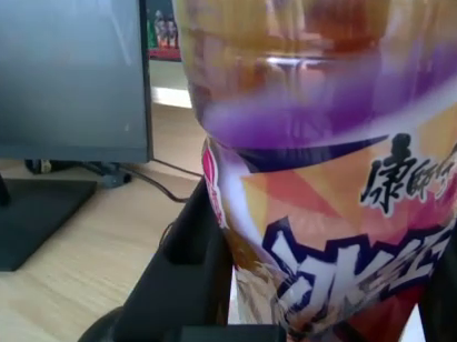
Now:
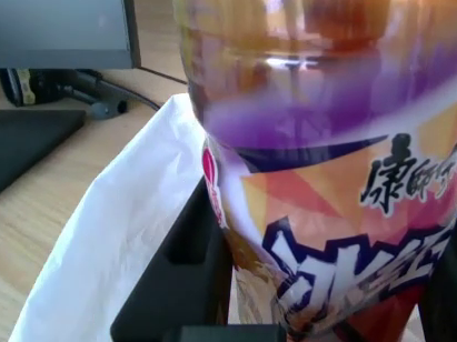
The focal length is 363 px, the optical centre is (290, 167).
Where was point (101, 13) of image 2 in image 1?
[126, 122]
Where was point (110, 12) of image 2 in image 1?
[133, 122]
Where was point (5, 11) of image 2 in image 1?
[51, 118]
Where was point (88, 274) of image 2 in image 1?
hidden
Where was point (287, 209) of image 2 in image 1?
moved
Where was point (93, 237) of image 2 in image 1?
hidden
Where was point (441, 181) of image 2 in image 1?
on the gripper
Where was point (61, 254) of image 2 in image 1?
hidden
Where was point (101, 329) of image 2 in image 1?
out of view
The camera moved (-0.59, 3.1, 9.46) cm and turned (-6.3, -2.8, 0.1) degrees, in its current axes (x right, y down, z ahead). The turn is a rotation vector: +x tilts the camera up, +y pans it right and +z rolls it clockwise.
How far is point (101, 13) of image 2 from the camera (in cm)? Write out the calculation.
In image 1: (126, 122)
Lens distortion: small
With the camera's turn undone = (126, 122) rotated by (6.3, 2.8, -0.1) degrees = (144, 82)
Shift in y = 82 - 13 = 69 px
Pixels from centre = 82 - 167 = -85 px
Depth = (focal length * move down - pixels from centre * move ahead) / shift = (363 * 3.1 - (-85) * 9.46) / 69 = (1125.3 - (-804.1)) / 69 = 1929.4 / 69 = 28.0 cm
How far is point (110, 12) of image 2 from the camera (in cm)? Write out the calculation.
In image 1: (133, 122)
Lens distortion: small
With the camera's turn undone = (133, 122) rotated by (6.3, 2.8, -0.1) degrees = (151, 82)
Shift in y = 82 - 12 = 70 px
Pixels from centre = 82 - 167 = -85 px
Depth = (focal length * move down - pixels from centre * move ahead) / shift = (363 * 3.1 - (-85) * 9.46) / 70 = (1125.3 - (-804.1)) / 70 = 1929.4 / 70 = 27.6 cm
